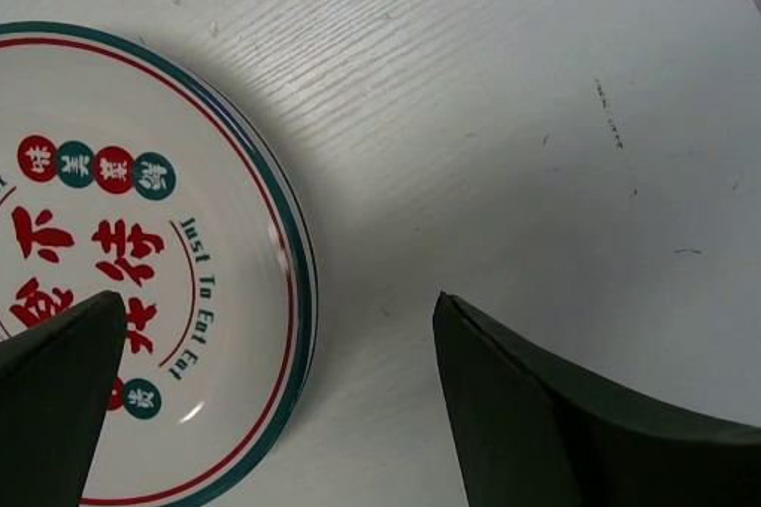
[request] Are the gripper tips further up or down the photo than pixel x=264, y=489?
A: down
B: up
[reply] B
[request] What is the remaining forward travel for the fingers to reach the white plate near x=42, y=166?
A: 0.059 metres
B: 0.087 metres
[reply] B
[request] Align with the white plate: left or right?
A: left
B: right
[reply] A
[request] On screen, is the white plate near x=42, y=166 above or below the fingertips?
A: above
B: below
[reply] A
